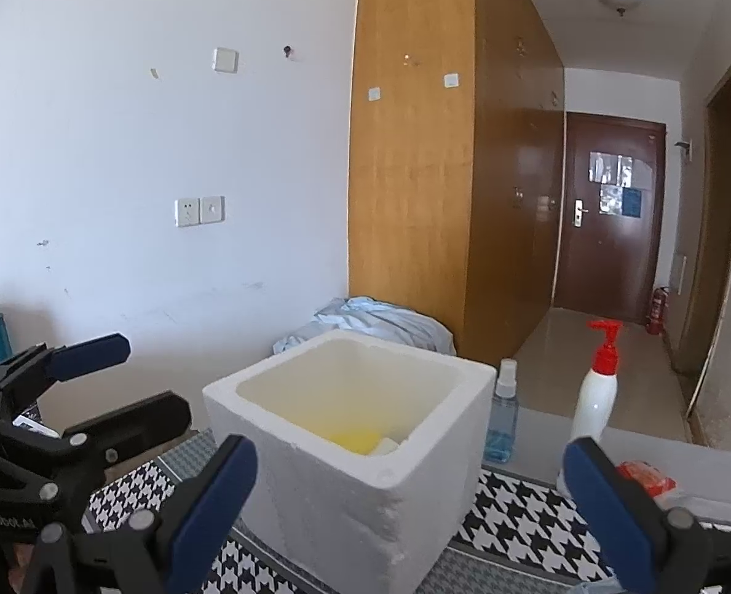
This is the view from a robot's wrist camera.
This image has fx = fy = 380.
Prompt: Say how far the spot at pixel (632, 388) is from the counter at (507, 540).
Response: 225 cm

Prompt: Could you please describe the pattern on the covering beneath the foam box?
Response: The covering has a black and white houndstooth pattern with grey bands.

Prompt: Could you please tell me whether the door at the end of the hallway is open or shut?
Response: The door at the end of the hallway is shut.

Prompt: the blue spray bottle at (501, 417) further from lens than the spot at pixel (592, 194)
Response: no

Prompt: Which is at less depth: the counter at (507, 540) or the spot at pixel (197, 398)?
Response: the counter at (507, 540)

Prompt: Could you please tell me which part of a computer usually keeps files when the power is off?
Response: The storage drive

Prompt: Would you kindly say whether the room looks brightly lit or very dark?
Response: The room looks fairly brightly lit.

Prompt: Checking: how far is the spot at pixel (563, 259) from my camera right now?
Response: 340 cm

